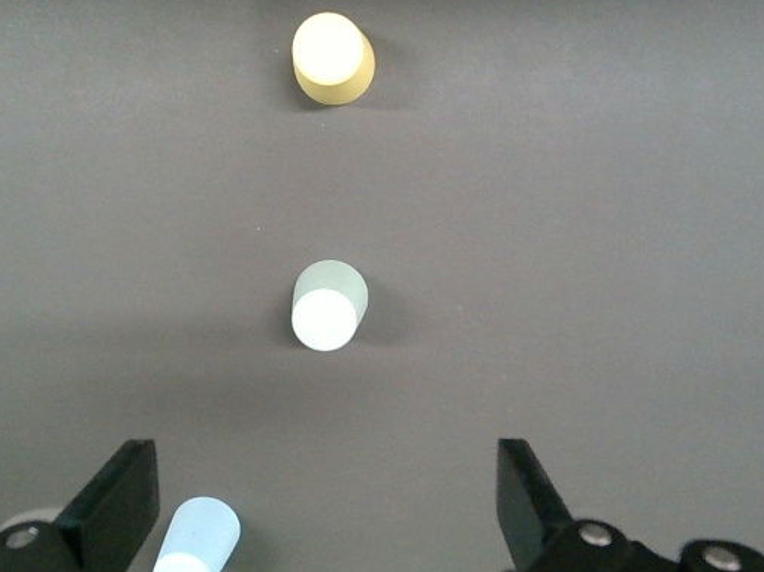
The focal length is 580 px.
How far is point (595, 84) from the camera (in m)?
0.539
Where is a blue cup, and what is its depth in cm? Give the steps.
Location: (196, 554)
Endpoints: (164, 536), (223, 566)
Size in pixels = sqrt((223 - 164)^2 + (566 - 536)^2) = 66 px
Physical size: about 6.6 cm
Distance from the camera = focal length * physical size / size in pixels = 580 * 6.6 / 66 = 58.0 cm
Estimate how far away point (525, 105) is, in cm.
54.5
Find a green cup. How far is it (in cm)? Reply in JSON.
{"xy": [328, 305], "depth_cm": 48.6}
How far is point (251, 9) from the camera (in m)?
0.538
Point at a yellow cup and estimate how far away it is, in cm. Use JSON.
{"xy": [331, 56], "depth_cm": 46.2}
